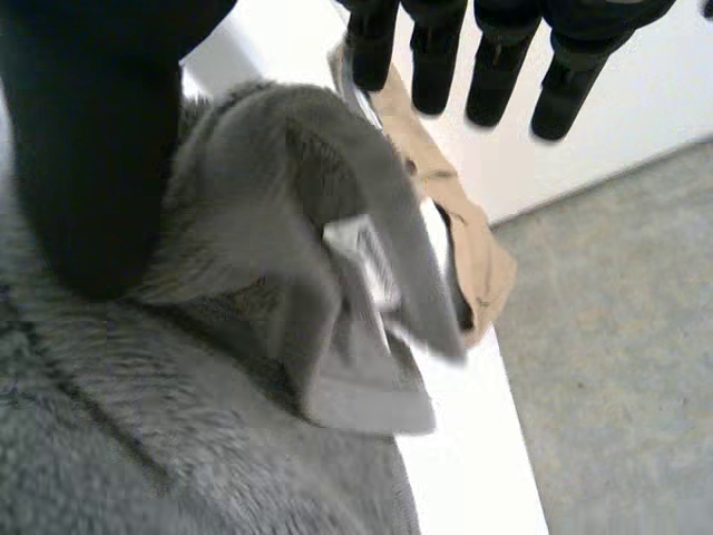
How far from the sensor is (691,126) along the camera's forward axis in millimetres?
739

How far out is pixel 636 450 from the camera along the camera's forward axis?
560 mm

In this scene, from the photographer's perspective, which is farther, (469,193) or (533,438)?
(469,193)

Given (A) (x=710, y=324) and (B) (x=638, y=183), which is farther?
(B) (x=638, y=183)

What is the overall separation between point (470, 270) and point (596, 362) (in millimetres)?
329

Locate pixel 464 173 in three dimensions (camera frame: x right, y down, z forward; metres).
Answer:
(0.205, -0.167, 0.810)

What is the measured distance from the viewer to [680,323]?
2.020ft

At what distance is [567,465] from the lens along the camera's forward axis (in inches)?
23.31

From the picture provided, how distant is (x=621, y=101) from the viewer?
72.0 cm

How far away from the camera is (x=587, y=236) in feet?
2.535

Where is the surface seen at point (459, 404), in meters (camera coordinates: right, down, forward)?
(0.100, 0.131, 0.408)

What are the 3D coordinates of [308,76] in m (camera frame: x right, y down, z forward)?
(-0.038, -0.159, 0.372)

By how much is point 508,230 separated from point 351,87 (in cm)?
53.5

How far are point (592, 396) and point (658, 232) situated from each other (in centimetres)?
29.7

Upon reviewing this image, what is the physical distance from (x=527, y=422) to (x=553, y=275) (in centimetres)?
26.2

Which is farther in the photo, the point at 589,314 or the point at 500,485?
the point at 589,314

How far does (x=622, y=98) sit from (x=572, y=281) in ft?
1.024

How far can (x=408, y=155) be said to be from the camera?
50.0cm

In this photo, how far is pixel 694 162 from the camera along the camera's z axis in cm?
74.1

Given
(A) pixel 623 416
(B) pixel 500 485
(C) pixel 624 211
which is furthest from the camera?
(C) pixel 624 211

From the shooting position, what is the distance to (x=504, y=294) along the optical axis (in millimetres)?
615

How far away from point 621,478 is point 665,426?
0.291ft

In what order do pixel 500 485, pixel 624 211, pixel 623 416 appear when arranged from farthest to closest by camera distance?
pixel 624 211 > pixel 623 416 > pixel 500 485
